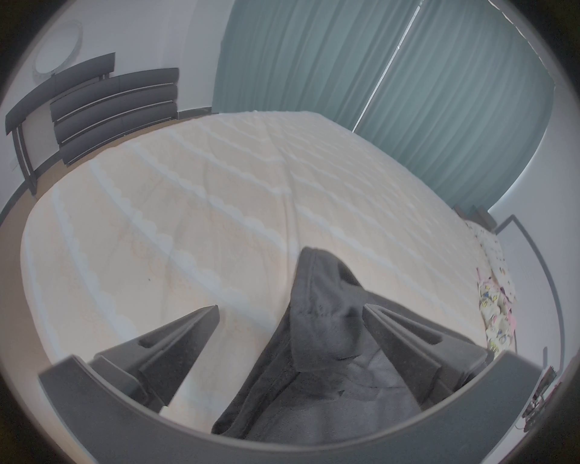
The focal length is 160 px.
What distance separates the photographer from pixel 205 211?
16.4cm

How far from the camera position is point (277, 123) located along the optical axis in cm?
47.3

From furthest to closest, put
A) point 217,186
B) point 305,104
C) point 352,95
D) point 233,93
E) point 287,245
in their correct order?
1. point 233,93
2. point 305,104
3. point 352,95
4. point 217,186
5. point 287,245

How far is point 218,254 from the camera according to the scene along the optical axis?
0.139m

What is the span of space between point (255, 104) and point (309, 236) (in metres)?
1.886

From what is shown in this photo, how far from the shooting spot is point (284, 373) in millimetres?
89

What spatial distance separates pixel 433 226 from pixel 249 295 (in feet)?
1.952

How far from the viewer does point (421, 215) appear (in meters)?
0.418

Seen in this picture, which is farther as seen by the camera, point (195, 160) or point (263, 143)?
point (263, 143)

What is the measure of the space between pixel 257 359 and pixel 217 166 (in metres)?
0.251

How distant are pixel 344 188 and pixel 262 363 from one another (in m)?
0.310

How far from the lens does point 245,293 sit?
127mm

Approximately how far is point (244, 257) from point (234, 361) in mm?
89

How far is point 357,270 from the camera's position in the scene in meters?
0.187

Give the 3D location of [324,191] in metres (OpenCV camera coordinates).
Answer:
(0.062, -0.073, 0.271)

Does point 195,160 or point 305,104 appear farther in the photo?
point 305,104

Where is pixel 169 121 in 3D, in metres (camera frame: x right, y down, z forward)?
(-1.291, -1.190, 1.204)

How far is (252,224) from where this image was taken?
0.174 m

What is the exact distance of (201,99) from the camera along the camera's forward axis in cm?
139.3

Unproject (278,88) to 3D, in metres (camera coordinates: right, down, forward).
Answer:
(-0.101, -1.408, 1.194)

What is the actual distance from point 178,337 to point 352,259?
0.639 feet

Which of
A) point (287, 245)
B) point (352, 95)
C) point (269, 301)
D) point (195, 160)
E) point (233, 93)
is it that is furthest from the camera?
point (233, 93)

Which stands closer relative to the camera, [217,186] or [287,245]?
[287,245]
